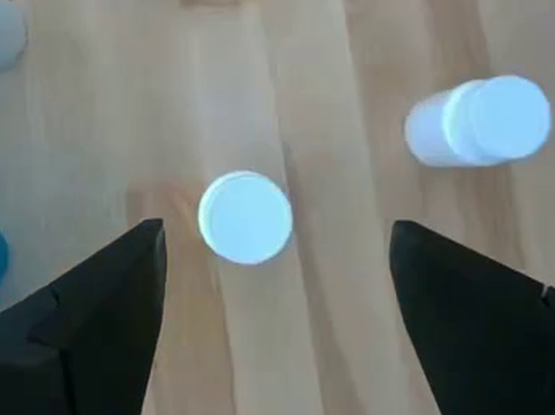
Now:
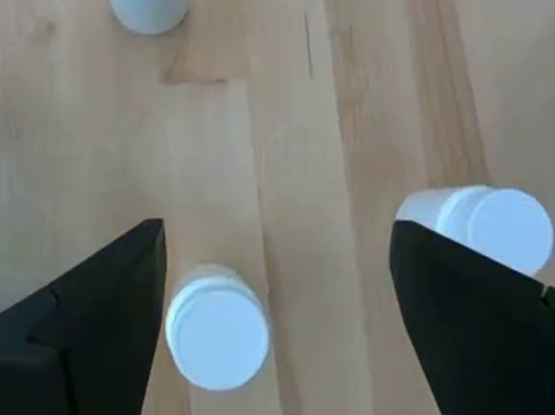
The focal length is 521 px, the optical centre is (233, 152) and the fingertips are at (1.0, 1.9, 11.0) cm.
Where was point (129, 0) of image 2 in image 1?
out of view
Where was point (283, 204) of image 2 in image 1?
[299, 117]
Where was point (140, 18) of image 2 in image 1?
out of view
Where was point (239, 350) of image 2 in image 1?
[266, 226]
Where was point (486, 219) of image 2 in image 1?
[486, 102]
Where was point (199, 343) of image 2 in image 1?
[230, 223]
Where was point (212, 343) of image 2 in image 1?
[241, 222]
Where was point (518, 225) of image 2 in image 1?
[517, 107]
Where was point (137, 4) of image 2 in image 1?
out of view
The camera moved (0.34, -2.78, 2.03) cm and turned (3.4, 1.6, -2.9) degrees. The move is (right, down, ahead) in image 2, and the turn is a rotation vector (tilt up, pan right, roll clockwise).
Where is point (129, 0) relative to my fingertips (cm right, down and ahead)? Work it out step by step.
Match in image 1: out of view, so can't triangulate
Depth ≈ 22.4 cm
Right of the camera = (x − centre x) × depth / focal length = (129 − 233) × 22.4 / 521 = -4.5 cm
Down from the camera = (y − centre y) × depth / focal length = (0 − 152) × 22.4 / 521 = -6.5 cm
Offset = (right, down, depth) − fingertips = (-4.5, -6.5, 22.4) − (1.0, 1.9, 11.0) = (-5.5, -8.4, 11.4) cm
Between the fingers? no
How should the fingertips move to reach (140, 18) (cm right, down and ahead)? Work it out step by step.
Match in image 1: out of view, so can't triangulate
Depth ≈ 24.2 cm
Right of the camera = (x − centre x) × depth / focal length = (140 − 233) × 24.2 / 521 = -4.3 cm
Down from the camera = (y − centre y) × depth / focal length = (18 − 152) × 24.2 / 521 = -6.2 cm
Offset = (right, down, depth) − fingertips = (-4.3, -6.2, 24.2) − (1.0, 1.9, 11.0) = (-5.3, -8.1, 13.2) cm
Between the fingers? no
